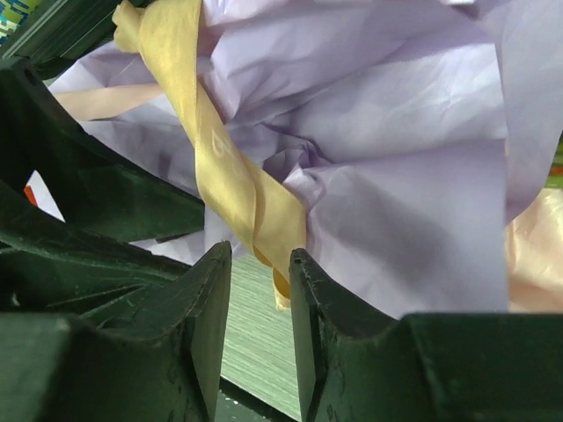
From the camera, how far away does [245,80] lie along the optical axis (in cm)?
14.6

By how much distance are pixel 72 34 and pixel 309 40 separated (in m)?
0.204

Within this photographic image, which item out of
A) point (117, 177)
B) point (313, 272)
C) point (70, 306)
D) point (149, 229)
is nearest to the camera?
point (313, 272)

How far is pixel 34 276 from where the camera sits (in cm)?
13.3

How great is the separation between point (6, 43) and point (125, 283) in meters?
0.227

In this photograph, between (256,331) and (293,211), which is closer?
(293,211)

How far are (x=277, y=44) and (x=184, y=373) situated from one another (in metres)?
0.121

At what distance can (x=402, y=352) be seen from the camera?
0.039 m

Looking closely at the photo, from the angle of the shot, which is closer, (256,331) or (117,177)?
(117,177)

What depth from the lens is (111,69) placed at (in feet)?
0.682

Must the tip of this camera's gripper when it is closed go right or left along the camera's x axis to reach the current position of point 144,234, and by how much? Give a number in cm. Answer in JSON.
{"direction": "left", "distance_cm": 6.7}

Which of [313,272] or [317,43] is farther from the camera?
[317,43]

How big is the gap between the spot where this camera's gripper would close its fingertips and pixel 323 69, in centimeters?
8.2

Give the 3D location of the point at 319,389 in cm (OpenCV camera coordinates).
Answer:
(0.7, 3.3, 7.1)

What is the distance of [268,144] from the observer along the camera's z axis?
0.614 ft

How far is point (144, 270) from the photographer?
0.143 meters

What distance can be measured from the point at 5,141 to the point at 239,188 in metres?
0.107

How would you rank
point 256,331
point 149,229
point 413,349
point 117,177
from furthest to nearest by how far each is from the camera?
point 256,331 > point 149,229 > point 117,177 > point 413,349

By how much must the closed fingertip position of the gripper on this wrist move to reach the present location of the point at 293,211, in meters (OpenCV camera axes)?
(0.014, -0.017, 0.001)

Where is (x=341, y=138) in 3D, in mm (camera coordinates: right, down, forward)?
(28, -34, 179)

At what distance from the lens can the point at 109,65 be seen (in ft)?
0.677

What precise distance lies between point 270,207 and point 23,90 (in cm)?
11.7

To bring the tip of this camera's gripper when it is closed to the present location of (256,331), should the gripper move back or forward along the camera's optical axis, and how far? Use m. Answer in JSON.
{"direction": "forward", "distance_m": 0.114}

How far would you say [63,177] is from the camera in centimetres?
18.1

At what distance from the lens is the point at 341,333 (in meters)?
0.066

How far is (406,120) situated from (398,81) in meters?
0.018

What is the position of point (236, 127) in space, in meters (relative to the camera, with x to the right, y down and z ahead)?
(-0.023, -0.042, 0.191)
